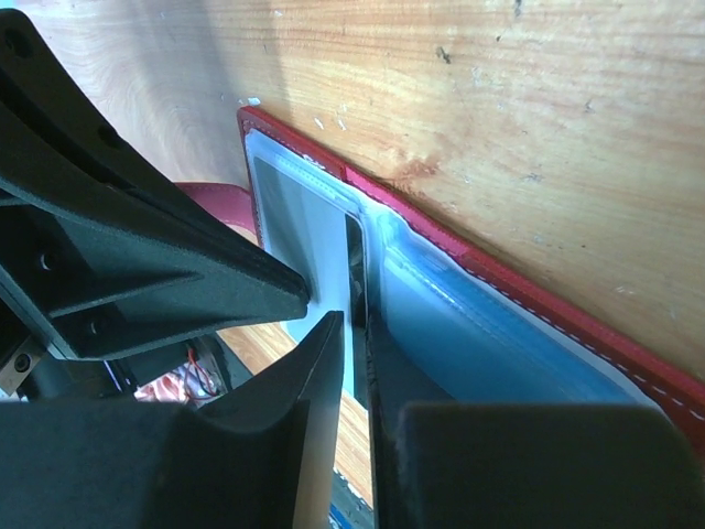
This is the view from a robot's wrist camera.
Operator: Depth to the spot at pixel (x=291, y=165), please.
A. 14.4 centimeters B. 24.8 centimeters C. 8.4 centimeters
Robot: A. 14.4 centimeters
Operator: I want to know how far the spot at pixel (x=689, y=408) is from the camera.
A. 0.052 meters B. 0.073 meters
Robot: B. 0.073 meters
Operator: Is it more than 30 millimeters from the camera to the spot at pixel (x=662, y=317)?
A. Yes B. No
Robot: A. Yes
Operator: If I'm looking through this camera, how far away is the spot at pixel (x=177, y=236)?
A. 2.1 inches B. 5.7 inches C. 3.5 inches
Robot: B. 5.7 inches
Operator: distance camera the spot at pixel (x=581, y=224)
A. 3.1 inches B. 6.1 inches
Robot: A. 3.1 inches
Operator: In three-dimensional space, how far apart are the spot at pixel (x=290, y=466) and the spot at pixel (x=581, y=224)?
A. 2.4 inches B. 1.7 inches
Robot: A. 2.4 inches
